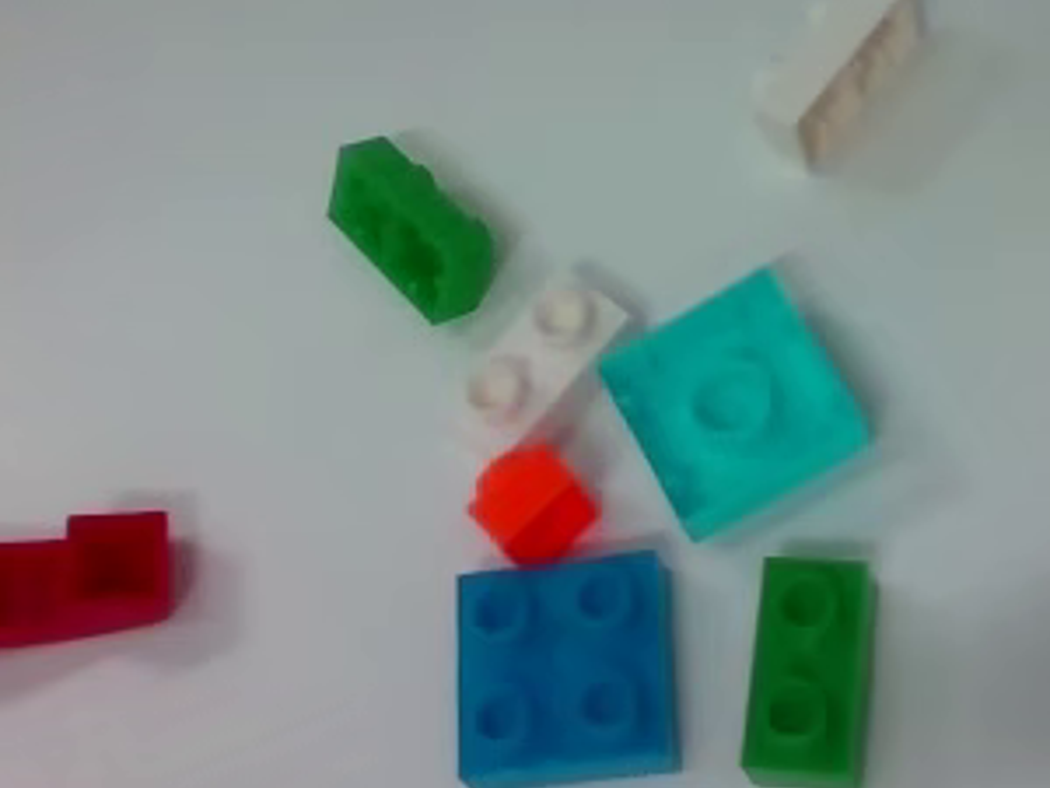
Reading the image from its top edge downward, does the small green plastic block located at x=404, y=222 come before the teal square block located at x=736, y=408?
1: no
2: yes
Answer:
2: yes
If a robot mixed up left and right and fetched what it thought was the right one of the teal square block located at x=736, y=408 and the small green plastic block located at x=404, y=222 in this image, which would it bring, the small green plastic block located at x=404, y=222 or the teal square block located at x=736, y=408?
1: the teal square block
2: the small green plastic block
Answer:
2: the small green plastic block
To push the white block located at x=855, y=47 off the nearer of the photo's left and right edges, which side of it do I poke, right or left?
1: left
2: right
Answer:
1: left
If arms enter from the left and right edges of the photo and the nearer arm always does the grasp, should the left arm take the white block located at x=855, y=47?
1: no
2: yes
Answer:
1: no
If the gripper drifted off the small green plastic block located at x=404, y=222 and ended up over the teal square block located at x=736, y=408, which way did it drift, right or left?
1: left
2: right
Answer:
2: right
